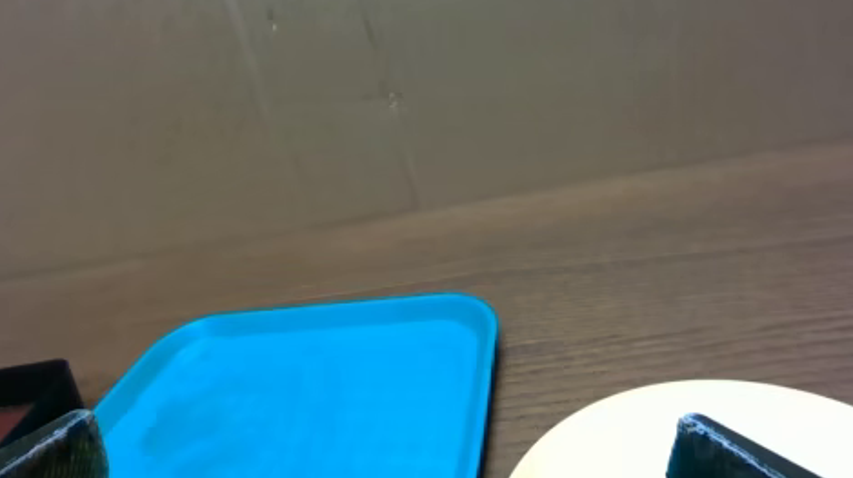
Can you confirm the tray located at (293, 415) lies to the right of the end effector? no
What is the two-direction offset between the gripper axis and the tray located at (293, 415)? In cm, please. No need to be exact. The gripper should go 6cm to the left and 21cm down.
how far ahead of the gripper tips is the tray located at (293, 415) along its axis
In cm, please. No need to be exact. It's 24cm.
